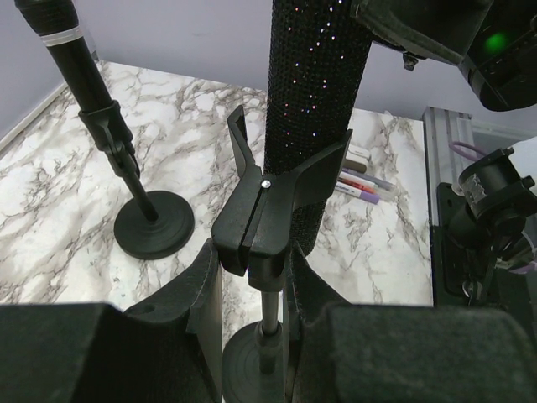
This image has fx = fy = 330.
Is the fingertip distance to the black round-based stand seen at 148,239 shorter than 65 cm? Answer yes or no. Yes.
